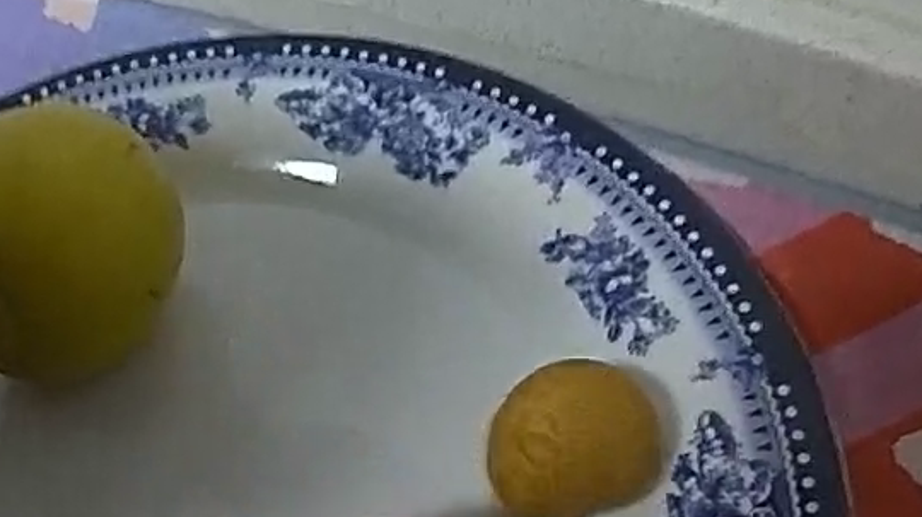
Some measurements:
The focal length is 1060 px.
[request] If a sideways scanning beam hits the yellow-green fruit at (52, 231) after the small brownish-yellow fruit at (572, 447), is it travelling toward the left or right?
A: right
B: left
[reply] B
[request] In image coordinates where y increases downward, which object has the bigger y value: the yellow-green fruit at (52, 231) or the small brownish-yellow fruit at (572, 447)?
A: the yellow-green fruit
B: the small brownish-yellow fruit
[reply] B
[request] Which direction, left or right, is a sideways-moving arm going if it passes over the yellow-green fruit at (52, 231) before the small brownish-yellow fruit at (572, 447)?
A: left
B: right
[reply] B
